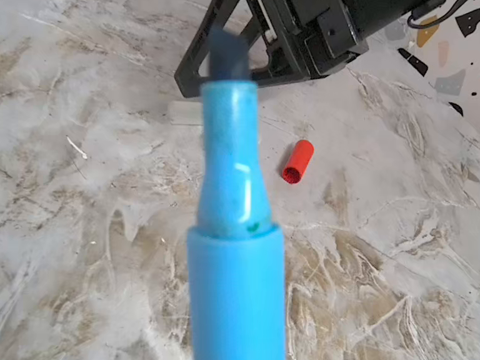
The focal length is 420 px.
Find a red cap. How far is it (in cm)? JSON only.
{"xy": [297, 164], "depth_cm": 33.1}
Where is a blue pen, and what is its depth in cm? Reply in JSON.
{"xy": [235, 239], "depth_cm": 5.9}
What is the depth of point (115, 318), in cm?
21.8
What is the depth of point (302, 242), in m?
0.31
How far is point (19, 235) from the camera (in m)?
0.22
